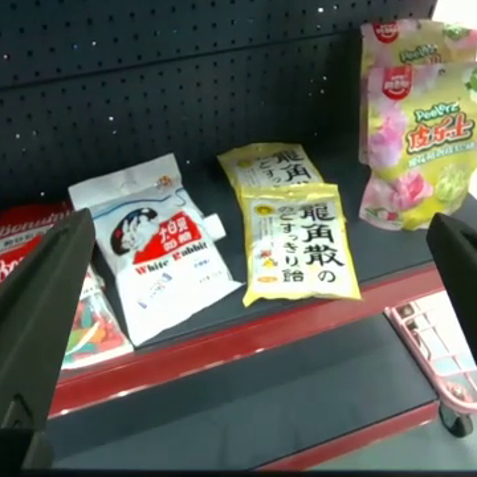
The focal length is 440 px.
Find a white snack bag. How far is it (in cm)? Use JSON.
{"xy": [154, 233], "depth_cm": 50.6}
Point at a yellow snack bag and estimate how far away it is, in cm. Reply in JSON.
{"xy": [294, 224], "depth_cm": 54.3}
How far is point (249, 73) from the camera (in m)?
0.59
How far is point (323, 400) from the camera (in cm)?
81.4
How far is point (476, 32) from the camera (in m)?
0.59
